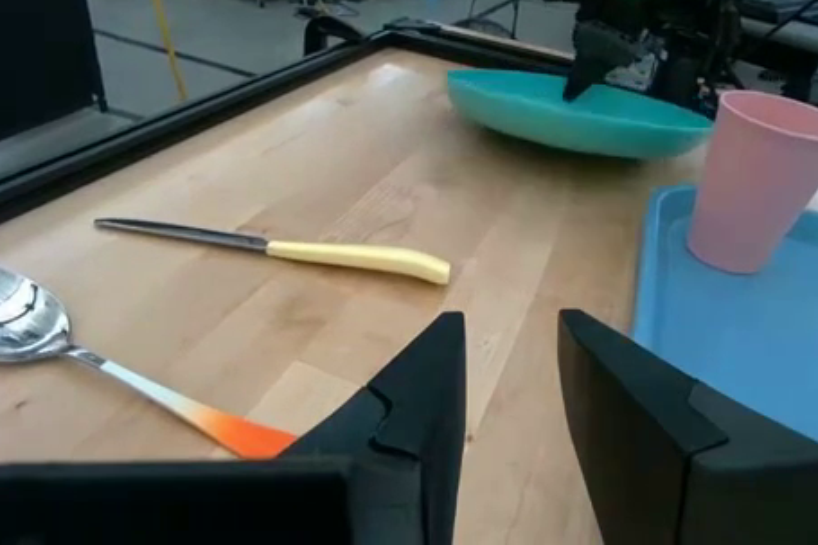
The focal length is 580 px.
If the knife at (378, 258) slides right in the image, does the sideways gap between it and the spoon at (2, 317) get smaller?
no
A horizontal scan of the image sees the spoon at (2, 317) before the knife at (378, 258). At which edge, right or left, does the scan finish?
right
